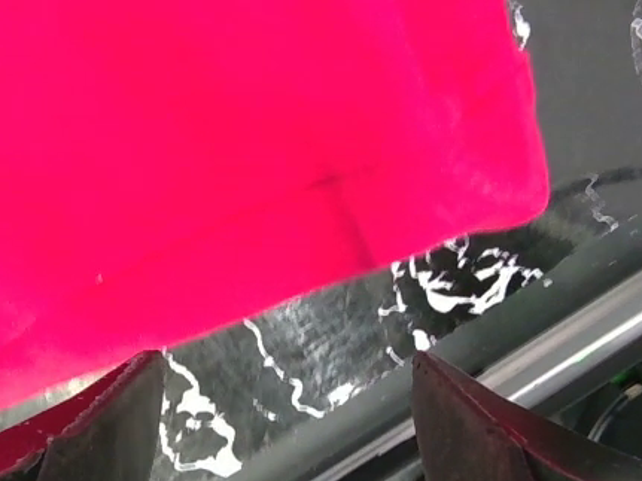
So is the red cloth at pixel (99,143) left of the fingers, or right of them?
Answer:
Left
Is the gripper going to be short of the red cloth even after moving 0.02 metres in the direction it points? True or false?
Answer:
True
